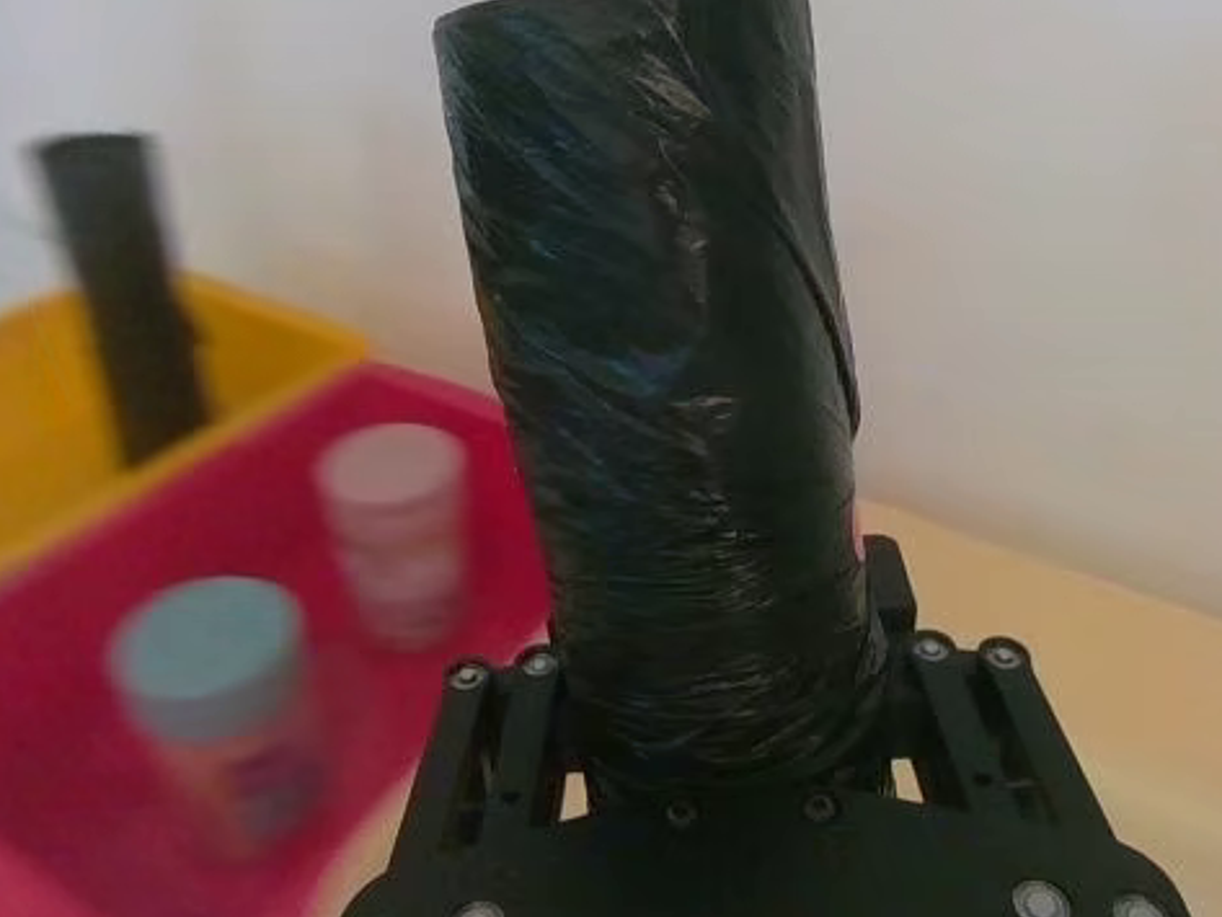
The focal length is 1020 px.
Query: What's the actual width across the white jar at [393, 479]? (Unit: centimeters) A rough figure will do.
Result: roughly 5 cm
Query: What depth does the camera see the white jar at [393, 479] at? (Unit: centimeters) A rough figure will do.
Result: roughly 37 cm
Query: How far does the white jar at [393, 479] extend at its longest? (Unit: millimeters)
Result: roughly 84 mm
